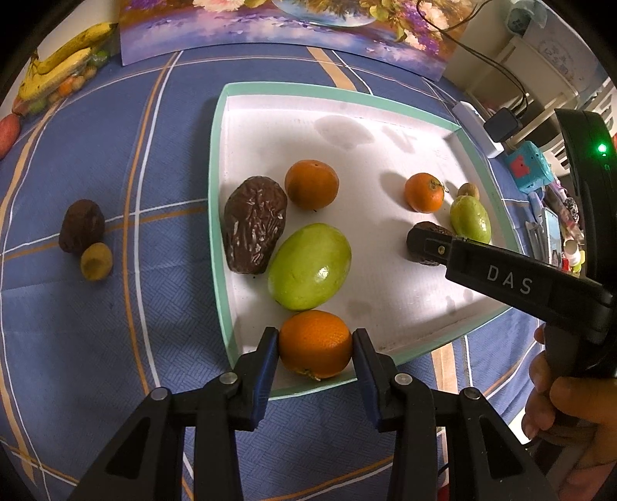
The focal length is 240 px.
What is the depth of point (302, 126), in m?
0.183
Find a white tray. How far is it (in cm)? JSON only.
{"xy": [215, 231], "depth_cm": 11.6}
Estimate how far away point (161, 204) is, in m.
0.137
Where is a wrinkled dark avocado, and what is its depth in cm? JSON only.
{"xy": [254, 226], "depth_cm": 12.1}
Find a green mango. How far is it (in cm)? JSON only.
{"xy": [308, 267], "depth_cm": 11.4}
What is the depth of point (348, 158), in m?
0.186
